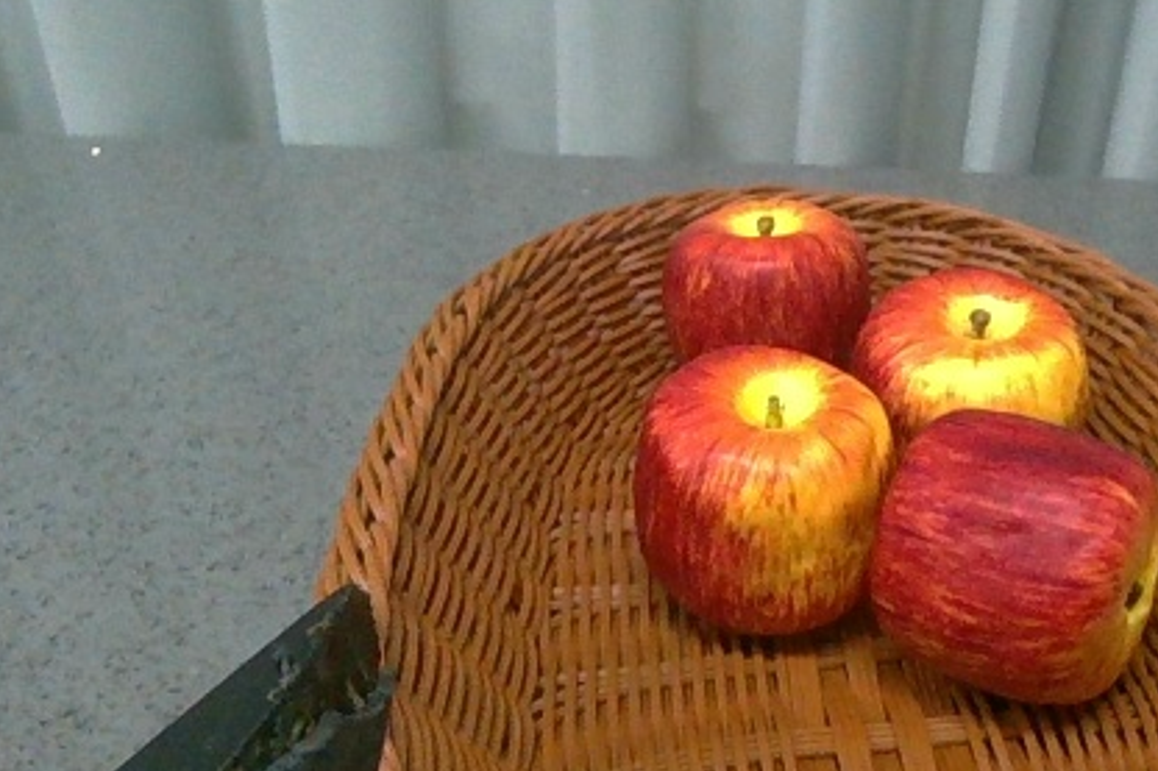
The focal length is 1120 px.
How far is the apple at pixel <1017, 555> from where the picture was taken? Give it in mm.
242
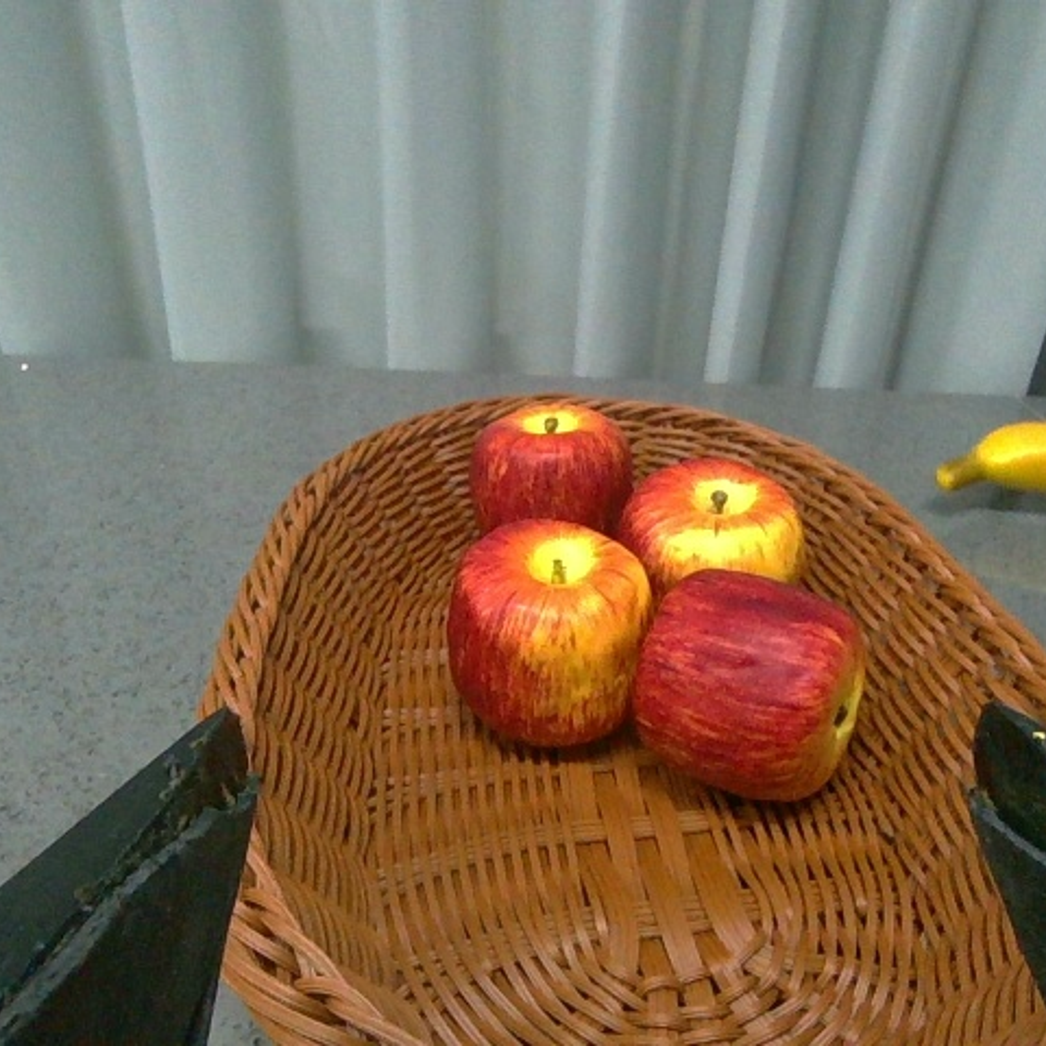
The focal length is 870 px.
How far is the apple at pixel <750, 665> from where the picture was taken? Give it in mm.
242
